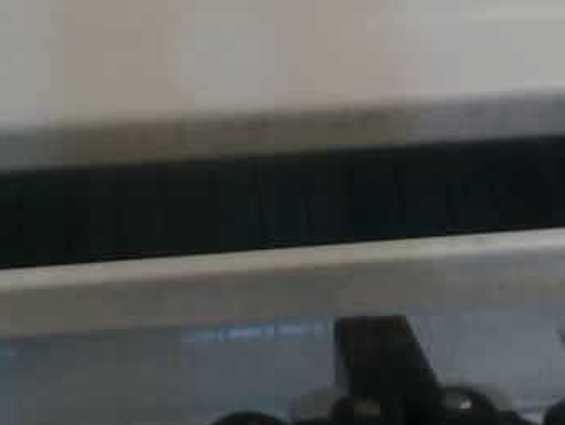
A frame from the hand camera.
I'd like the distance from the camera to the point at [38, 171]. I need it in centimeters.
20.4 centimeters.
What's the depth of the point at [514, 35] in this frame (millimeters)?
209 millimeters.
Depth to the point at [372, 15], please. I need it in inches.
8.2 inches.
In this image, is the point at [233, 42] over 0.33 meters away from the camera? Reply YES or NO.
NO.
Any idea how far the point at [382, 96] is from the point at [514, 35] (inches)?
1.3 inches.
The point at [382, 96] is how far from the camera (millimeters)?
198 millimeters.
